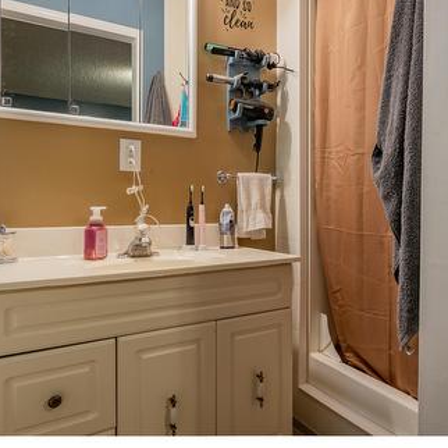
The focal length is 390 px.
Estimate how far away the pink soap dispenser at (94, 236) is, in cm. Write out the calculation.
Opposite edges: (95, 205), (95, 260)
Real size parallel to the image plane: about 18.3 cm
Apparent size = 260 - 205 = 55 px
Distance from the camera = focal length * real size / apparent size = 390 * 18.3 / 55 = 129.8 cm
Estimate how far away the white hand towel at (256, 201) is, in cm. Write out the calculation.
Opposite edges: (254, 172), (254, 239)
Real size parallel to the image plane: about 29.4 cm
Apparent size = 239 - 172 = 67 px
Distance from the camera = focal length * real size / apparent size = 390 * 29.4 / 67 = 171.1 cm
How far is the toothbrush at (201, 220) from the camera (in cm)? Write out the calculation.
Opposite edges: (201, 185), (201, 248)
Real size parallel to the image plane: about 25.7 cm
Apparent size = 248 - 185 = 63 px
Distance from the camera = focal length * real size / apparent size = 390 * 25.7 / 63 = 159.1 cm
